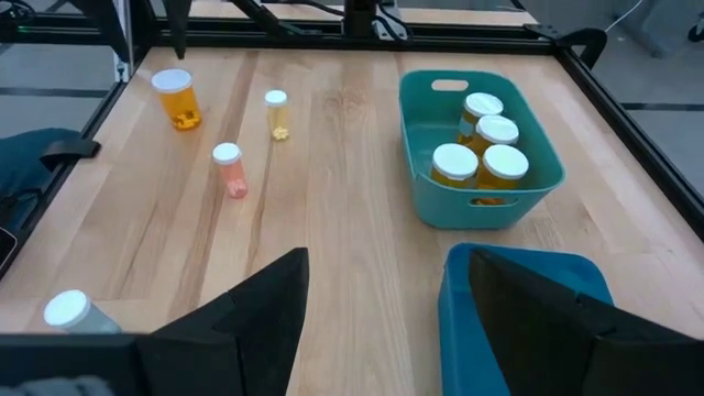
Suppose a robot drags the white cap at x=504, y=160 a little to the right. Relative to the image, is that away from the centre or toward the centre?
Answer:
away from the centre
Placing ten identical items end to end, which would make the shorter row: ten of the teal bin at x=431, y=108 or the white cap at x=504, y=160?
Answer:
the white cap
